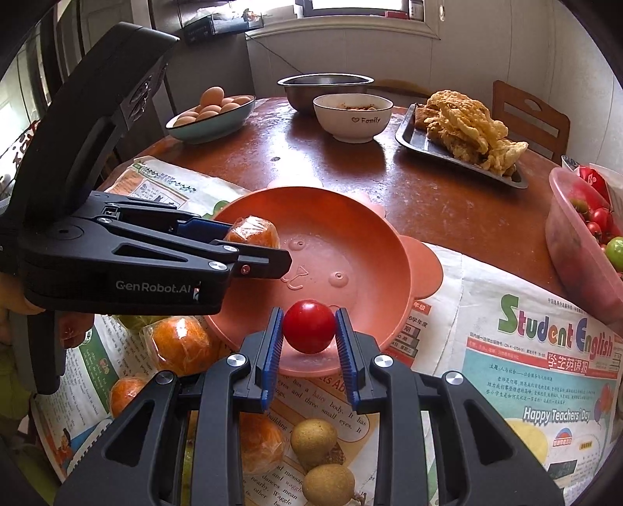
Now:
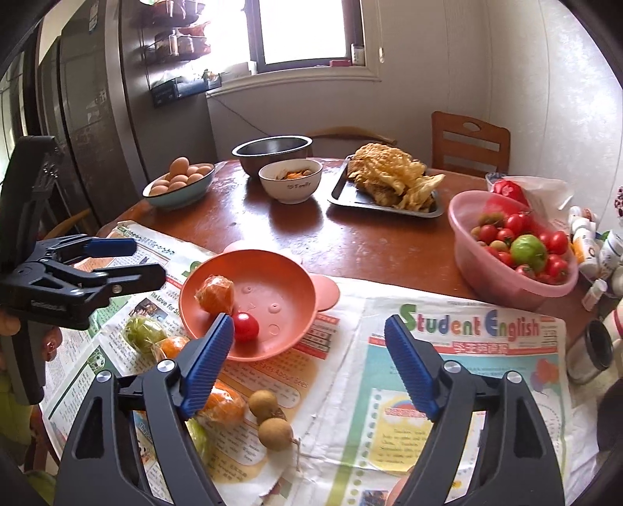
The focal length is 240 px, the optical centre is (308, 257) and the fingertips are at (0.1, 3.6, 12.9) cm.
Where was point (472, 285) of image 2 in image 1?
[563, 280]
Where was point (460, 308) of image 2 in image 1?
[558, 310]
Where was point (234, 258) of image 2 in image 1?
[279, 198]
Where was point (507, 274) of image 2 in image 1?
[612, 279]
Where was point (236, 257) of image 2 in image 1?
[282, 196]
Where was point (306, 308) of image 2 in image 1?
[390, 287]
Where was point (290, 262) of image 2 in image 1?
[367, 213]
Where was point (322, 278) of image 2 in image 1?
[416, 245]
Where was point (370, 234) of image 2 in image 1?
[454, 193]
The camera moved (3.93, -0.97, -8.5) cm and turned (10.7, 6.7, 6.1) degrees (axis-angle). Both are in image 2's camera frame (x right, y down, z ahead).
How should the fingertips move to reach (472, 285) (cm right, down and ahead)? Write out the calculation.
Match in image 1: (563, 280)
Lens distortion: too large to triangulate
Estimated depth ≈ 23.9 cm
Right of the camera ≈ 19.7 cm
Down from the camera ≈ 3.4 cm
From the fingertips = (right, down, depth) − fingertips = (19.7, 3.4, 23.9) − (0.1, 3.6, 12.9) = (19.6, -0.2, 11.0) cm
Between the fingers? no
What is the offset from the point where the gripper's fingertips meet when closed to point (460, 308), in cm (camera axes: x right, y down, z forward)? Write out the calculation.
Match in image 1: (558, 310)
Lens distortion: too large to triangulate
Estimated depth ≈ 21.0 cm
Right of the camera ≈ 15.9 cm
Down from the camera ≈ 5.4 cm
From the fingertips = (right, down, depth) − fingertips = (15.9, 5.4, 21.0) − (0.1, 3.6, 12.9) = (15.8, 1.8, 8.1) cm
Between the fingers? no
